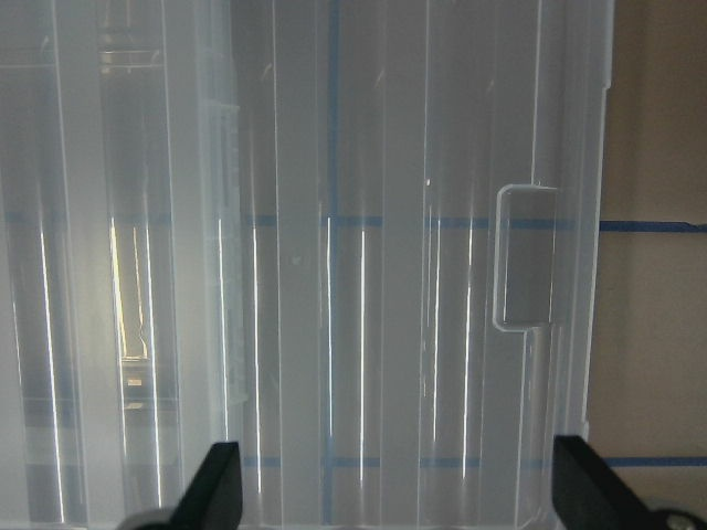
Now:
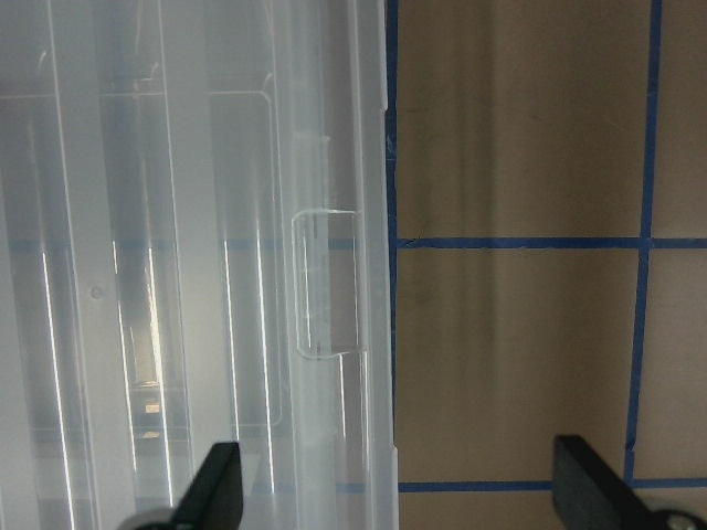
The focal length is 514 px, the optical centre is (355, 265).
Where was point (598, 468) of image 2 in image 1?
on the gripper
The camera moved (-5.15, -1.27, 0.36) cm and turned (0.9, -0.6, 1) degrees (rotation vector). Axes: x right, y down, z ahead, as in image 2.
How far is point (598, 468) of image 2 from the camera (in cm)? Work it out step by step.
In image 1: it moves with the camera, so can't triangulate
Depth ≈ 12.4 cm
